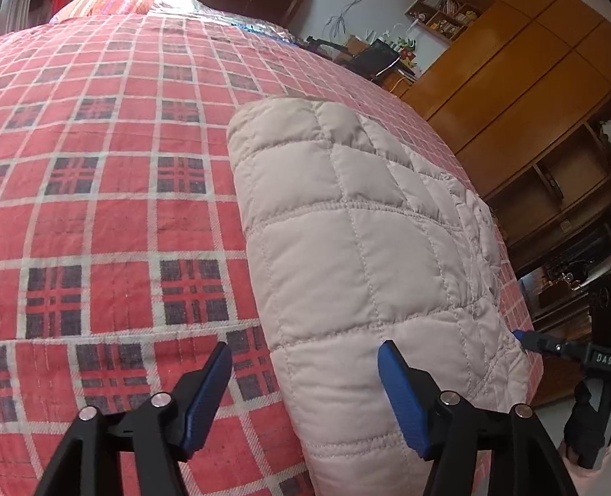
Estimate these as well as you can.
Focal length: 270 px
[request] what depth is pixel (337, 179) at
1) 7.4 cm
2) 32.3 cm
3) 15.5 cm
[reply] 3
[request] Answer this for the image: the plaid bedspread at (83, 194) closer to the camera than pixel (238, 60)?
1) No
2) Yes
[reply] 2
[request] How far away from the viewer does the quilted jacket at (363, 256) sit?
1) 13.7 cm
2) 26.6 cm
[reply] 1
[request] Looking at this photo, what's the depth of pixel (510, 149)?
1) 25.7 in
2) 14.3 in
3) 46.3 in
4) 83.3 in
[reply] 3
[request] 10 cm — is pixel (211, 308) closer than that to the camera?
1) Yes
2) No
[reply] 2
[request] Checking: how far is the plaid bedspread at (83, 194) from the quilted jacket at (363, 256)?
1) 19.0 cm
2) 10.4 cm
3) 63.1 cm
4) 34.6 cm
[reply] 1
